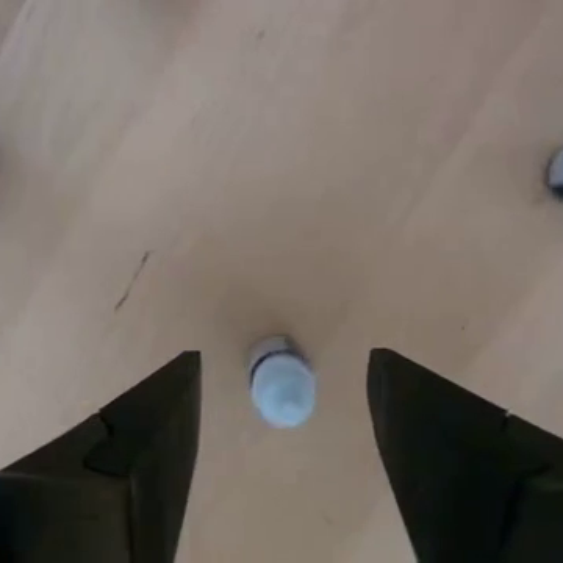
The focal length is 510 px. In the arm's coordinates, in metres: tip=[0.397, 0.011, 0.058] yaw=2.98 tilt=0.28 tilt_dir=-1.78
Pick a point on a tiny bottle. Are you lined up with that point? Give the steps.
Tiny bottle: at (282, 383)
Going straight down, the gripper lands at: (274, 335)
Error right in the picture ≈ 0.000 m
Error up in the picture ≈ -0.008 m
Picture right, in the arm's axes = (cos(yaw), sin(yaw)) = (cos(2.98), sin(2.98)) = (-0.987, 0.161)
Picture up, in the arm's axes = (-sin(yaw), cos(yaw)) = (-0.161, -0.987)
Move = error right * picture right + error up * picture up = 0.000 * (-0.987, 0.161) + (-0.008) * (-0.161, -0.987) = (0.001, 0.008) m
New position = tip + move = (0.397, 0.011) + (0.001, 0.008) = (0.398, 0.019) m
Distance to move = sqrt(0.001^2 + 0.008^2) = 0.008 m
Lined up (within 0.02 m)? 0.008 < 0.02, so yes
